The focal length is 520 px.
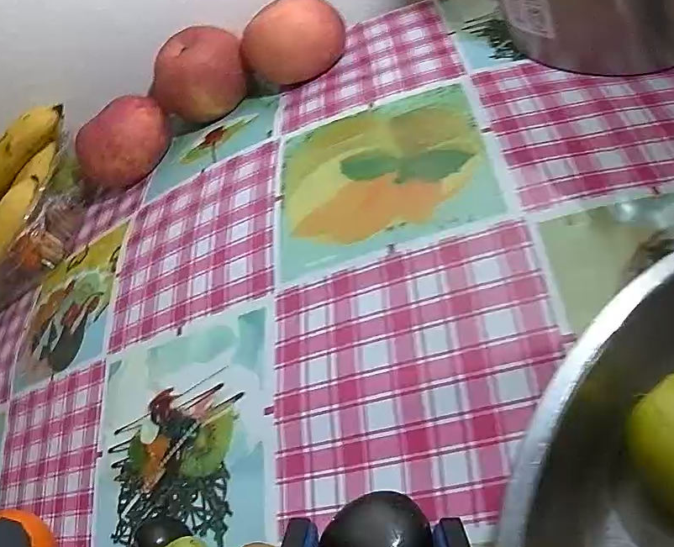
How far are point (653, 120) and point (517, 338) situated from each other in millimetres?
143

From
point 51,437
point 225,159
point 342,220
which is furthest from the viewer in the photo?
point 225,159

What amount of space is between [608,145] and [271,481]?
0.721ft

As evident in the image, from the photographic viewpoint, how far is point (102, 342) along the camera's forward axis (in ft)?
1.007

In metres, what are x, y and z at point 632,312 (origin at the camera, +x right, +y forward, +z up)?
(0.092, 0.142, -0.008)

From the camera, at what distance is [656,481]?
11.8cm

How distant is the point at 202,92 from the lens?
14.53 inches

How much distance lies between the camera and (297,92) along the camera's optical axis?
1.207ft

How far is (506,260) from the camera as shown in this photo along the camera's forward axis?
0.210 metres

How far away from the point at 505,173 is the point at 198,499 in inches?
8.23

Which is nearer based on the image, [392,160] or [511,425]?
[511,425]

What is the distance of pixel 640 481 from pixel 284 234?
0.207 metres

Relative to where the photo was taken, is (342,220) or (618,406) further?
(342,220)

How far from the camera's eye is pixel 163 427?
0.246m

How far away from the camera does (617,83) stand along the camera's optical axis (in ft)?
0.799

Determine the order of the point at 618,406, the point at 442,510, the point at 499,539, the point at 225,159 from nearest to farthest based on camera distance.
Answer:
the point at 499,539
the point at 618,406
the point at 442,510
the point at 225,159

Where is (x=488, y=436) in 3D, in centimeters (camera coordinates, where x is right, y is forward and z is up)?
(5.5, 17.2, -5.7)

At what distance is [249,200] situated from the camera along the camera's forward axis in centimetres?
30.6

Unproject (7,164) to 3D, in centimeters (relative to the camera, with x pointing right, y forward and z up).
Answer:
(-28.5, 38.2, 11.4)

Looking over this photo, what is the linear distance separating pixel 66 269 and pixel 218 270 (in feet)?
0.625

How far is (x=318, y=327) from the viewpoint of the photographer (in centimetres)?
23.4

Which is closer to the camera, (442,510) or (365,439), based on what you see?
(442,510)

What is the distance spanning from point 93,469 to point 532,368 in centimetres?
23.7
